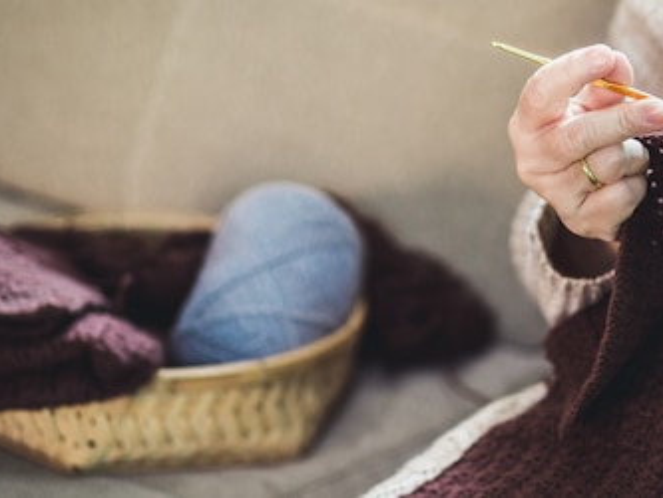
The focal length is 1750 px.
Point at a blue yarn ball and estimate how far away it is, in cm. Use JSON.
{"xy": [271, 277], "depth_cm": 101.7}
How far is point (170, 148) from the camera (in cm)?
111.4
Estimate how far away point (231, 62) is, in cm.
108.5
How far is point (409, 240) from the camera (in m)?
1.116
